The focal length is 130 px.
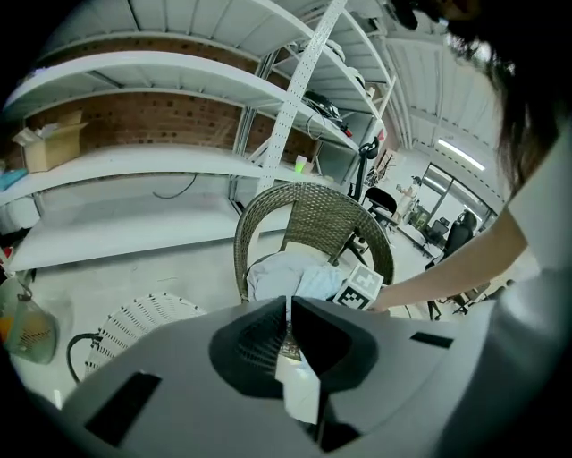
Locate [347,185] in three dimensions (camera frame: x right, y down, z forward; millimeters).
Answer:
(703, -537, 1457)

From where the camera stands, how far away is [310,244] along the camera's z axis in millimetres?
594

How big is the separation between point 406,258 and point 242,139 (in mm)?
3407

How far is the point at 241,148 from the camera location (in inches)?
41.17

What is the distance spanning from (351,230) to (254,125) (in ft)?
4.065

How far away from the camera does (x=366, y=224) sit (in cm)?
51.2

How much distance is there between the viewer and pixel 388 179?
3035 mm

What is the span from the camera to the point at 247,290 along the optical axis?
1.176 ft

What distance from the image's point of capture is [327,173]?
1.594 meters

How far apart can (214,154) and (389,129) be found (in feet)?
12.974

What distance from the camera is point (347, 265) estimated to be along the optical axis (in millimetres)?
1329

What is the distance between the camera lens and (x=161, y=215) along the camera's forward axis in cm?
72.3

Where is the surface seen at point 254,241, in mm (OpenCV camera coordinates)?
(-257, 83, 1035)

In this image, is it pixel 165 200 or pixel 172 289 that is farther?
pixel 165 200

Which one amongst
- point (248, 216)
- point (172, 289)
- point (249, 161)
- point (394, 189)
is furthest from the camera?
point (394, 189)

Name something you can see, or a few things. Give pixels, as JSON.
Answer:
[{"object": "cardboard box", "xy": [49, 143]}]

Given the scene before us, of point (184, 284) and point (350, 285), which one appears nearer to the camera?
point (350, 285)

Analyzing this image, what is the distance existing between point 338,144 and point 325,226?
47.91 inches
